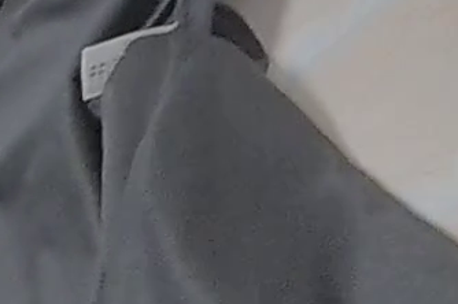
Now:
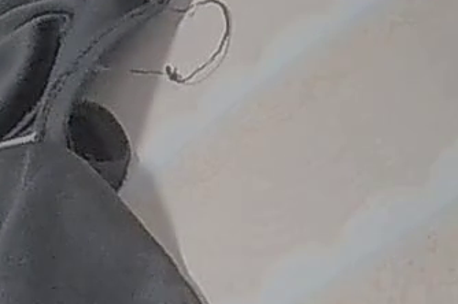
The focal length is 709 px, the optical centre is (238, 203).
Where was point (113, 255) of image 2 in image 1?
[278, 144]
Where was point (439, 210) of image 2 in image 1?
out of view
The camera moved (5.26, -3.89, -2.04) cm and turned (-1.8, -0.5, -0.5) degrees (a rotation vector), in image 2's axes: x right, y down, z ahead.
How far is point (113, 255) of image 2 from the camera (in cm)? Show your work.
Match in image 1: (278, 144)
Lens distortion: small
Without the rotation = (278, 144) rotated by (1.8, 0.5, 0.5) degrees = (285, 122)
Parallax in x = 285 - 113 = 172 px
Pixels from centre = 285 - 238 = 47 px
Depth = (focal length × move right - pixels from centre × move ahead) / parallax = (709 × 5.26 - 47 × (-2.04)) / 172 = (3729.34 - (-95.88)) / 172 = 3825.22 / 172 = 22.2 cm
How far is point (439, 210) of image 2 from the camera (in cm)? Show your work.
Match in image 1: out of view, so can't triangulate
Depth by eye ≈ 17.3 cm
